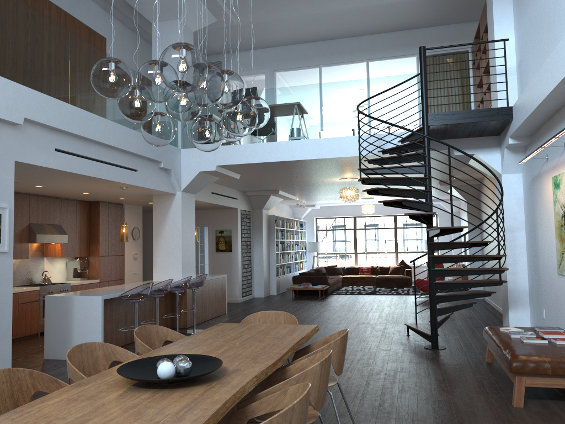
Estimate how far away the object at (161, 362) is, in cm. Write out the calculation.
Edge pixels: (156, 366), (170, 359)
Physical size ~ 8.8 cm
Size in the image = sqrt((170 - 156)**2 + (366 - 359)**2) = 16 px
Focal length ~ 490 px
Distance = focal length * physical size / size in the image = 490 * 8.8 / 16 = 269.5 cm
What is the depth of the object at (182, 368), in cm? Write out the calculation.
Edge pixels: (183, 359), (183, 376)
Physical size ~ 9.7 cm
Size in the image = 376 - 359 = 17 px
Distance = focal length * physical size / size in the image = 490 * 9.7 / 17 = 279.6 cm
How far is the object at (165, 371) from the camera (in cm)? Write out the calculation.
Edge pixels: (157, 370), (175, 370)
Physical size ~ 10.3 cm
Size in the image = 175 - 157 = 18 px
Distance = focal length * physical size / size in the image = 490 * 10.3 / 18 = 280.4 cm
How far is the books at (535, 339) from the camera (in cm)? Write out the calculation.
Edge pixels: (520, 340), (547, 340)
Physical size ~ 27.9 cm
Size in the image = 547 - 520 = 27 px
Distance = focal length * physical size / size in the image = 490 * 27.9 / 27 = 506.3 cm
